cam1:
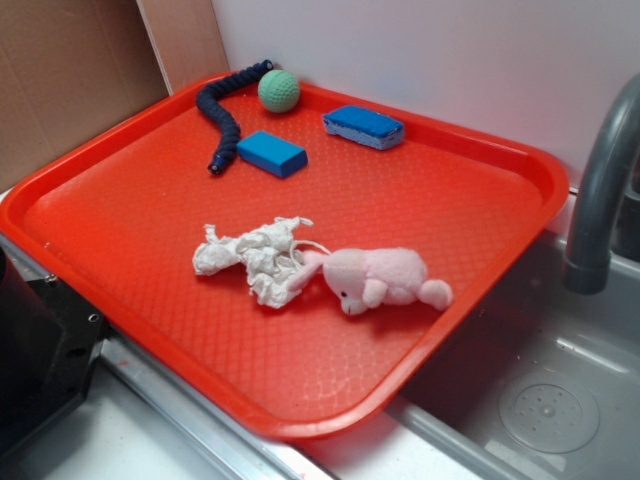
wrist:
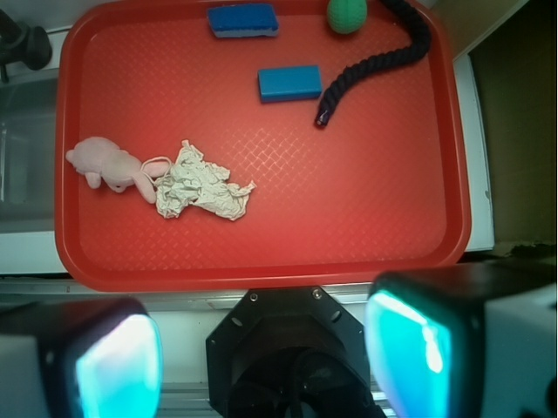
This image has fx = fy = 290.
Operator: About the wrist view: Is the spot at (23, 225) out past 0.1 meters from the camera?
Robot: yes
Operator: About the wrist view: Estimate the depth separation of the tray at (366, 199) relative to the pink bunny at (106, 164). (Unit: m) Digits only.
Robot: 0.042
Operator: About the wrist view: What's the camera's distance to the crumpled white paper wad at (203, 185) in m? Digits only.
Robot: 0.253
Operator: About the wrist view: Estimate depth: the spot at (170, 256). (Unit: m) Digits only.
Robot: 0.277
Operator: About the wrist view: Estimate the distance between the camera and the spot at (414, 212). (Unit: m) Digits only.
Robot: 0.288
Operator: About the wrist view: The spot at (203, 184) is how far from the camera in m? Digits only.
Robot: 0.253
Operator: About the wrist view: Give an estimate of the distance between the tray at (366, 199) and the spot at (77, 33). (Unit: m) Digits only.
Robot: 0.344
